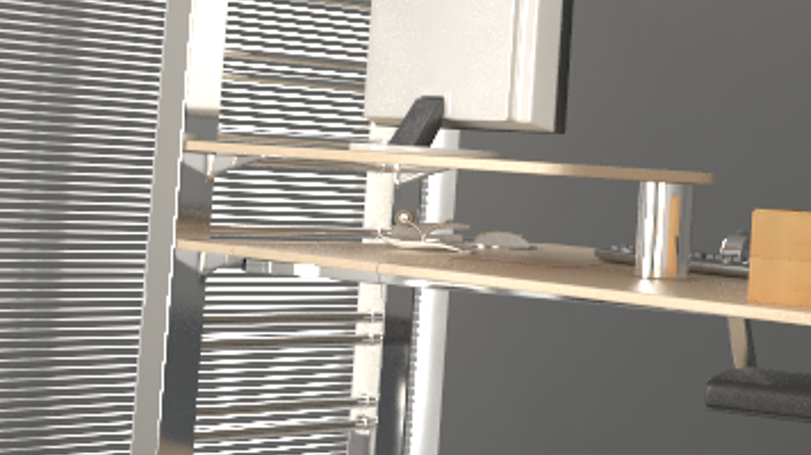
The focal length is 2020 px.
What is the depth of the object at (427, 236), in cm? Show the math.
Opposite edges: (383, 233), (472, 245)
Real span ≈ 15.5 cm
Span in pixels = √((472 − 383)² + (245 − 233)²) = 90 px
Distance from the camera = focal length × real span ÷ span in pixels = 2020 × 15.5 ÷ 90 = 347.9 cm
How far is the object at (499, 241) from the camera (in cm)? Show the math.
Opposite edges: (470, 242), (531, 243)
Real span ≈ 11.1 cm
Span in pixels = √((531 − 470)² + (243 − 242)²) = 61 px
Distance from the camera = focal length × real span ÷ span in pixels = 2020 × 11.1 ÷ 61 = 367.6 cm
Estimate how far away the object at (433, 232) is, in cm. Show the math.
Opposite edges: (379, 232), (476, 248)
Real span ≈ 16.6 cm
Span in pixels = √((476 − 379)² + (248 − 232)²) = 98 px
Distance from the camera = focal length × real span ÷ span in pixels = 2020 × 16.6 ÷ 98 = 342.2 cm
